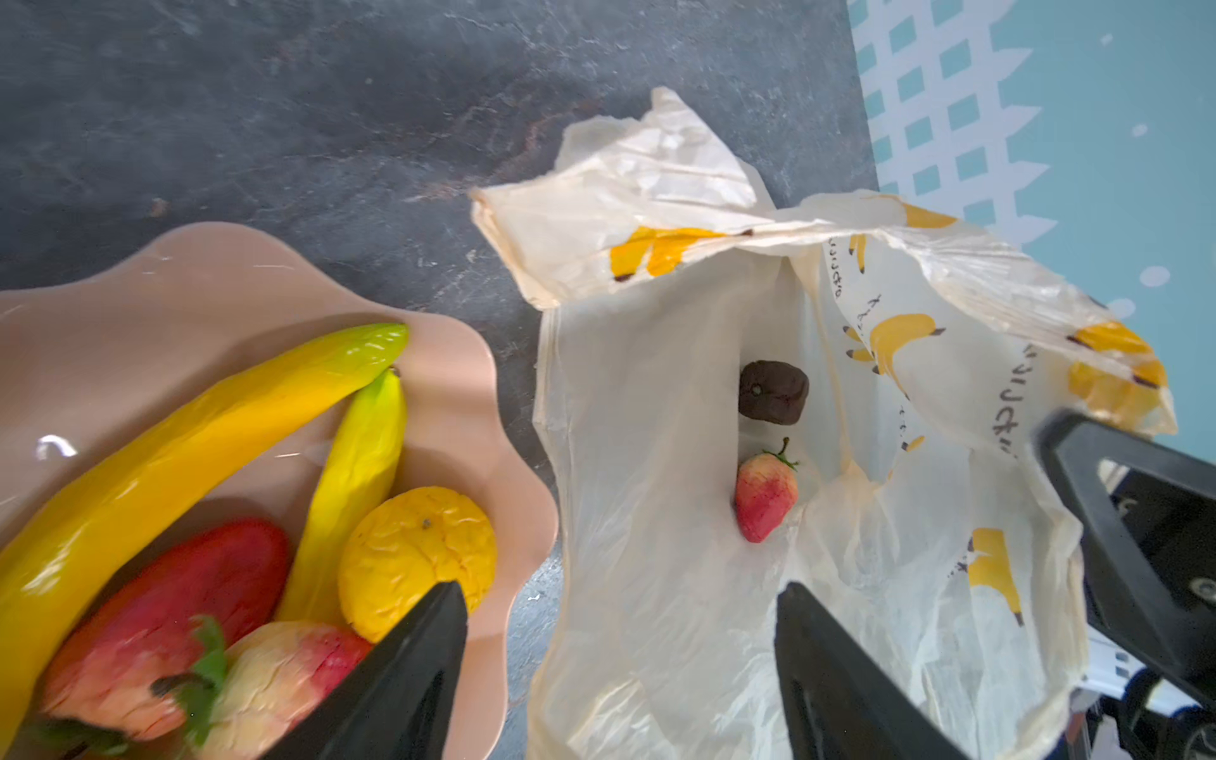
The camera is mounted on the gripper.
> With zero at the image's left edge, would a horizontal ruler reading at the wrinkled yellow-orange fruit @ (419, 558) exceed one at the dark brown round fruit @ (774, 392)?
no
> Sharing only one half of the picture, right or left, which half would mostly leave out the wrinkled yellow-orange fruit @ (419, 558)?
right
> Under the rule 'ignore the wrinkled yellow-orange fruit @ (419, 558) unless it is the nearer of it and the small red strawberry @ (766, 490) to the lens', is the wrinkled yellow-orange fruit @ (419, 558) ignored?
no
